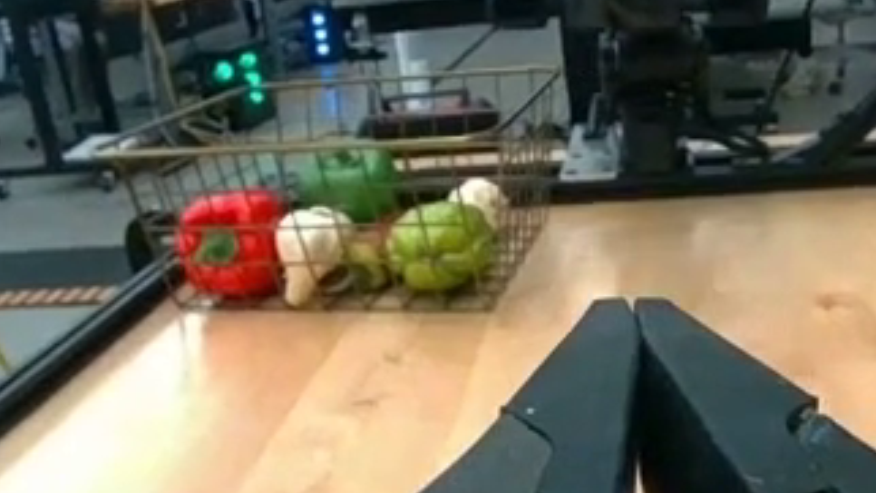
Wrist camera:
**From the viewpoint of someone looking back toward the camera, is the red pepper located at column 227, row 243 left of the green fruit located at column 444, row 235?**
no

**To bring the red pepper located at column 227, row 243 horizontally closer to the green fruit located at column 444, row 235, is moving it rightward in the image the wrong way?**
no

